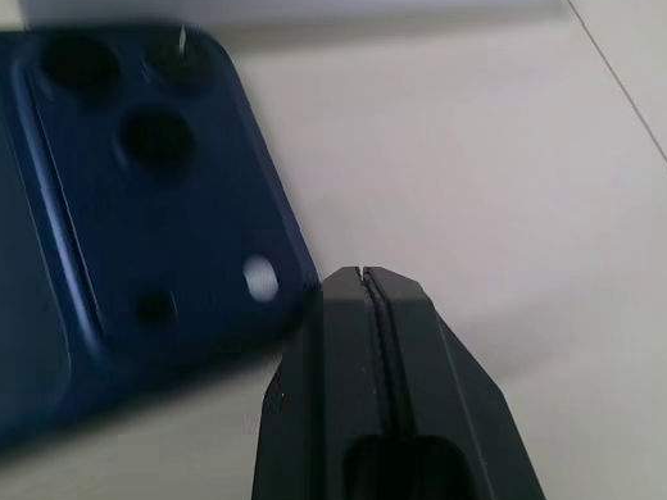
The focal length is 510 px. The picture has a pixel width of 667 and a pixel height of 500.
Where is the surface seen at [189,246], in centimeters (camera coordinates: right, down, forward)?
(-2.6, -0.1, 9.0)

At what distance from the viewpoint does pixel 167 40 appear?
0.334ft

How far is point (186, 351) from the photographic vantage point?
81mm

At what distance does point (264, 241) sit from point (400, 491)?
5.1cm

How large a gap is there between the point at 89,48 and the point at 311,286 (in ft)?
0.201

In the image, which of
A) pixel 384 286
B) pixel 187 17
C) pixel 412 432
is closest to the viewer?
pixel 412 432

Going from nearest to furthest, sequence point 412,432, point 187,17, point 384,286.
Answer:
point 412,432
point 384,286
point 187,17

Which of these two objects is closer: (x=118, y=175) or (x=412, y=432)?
(x=412, y=432)

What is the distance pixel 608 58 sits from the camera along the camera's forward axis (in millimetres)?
177

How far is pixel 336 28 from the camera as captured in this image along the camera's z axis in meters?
0.131

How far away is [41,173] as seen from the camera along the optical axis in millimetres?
87

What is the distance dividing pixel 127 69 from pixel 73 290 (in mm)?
43

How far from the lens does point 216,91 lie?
0.333 feet

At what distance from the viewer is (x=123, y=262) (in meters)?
0.085

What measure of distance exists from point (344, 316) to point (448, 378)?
0.055 feet

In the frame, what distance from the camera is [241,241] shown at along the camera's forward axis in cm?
9.4

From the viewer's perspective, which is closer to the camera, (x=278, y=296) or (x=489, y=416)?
(x=489, y=416)

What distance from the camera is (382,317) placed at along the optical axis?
0.072 meters

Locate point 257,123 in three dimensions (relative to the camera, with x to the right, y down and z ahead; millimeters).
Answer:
(-16, -27, 108)

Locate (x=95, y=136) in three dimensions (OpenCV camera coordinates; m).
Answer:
(-0.043, -0.021, 0.090)

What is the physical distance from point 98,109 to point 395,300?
63 mm

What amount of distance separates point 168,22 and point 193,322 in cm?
7.1
